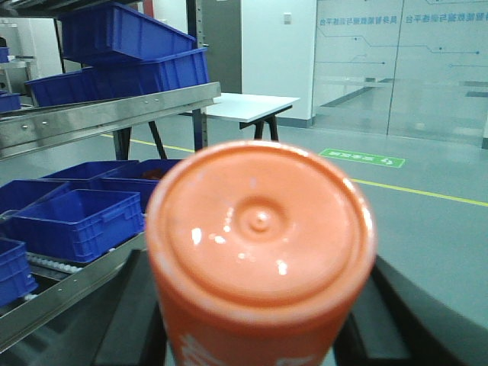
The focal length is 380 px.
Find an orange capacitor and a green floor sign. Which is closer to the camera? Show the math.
Orange capacitor: at (261, 232), depth ~ 8.0 cm
Green floor sign: at (399, 162), depth ~ 345.4 cm
Compare the depths: 8.0 < 345.4
Closer: orange capacitor
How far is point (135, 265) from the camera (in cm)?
10.1
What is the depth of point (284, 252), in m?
0.076
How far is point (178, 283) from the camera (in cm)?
7.2
